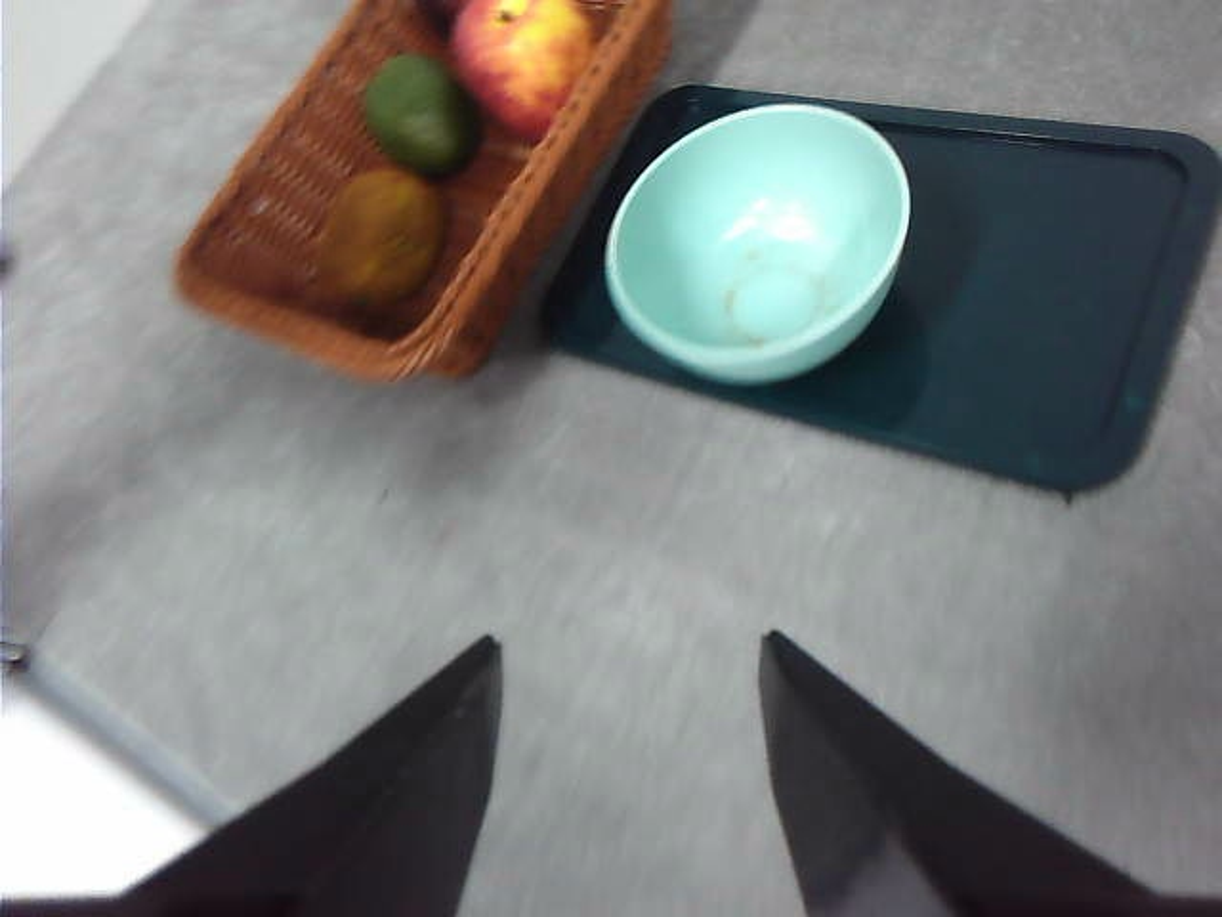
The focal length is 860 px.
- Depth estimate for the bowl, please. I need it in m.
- 0.396 meters
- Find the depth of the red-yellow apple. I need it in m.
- 0.418 meters
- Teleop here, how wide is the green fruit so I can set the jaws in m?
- 0.064 meters
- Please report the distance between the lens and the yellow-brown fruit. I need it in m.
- 0.441 meters
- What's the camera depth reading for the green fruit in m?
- 0.453 meters
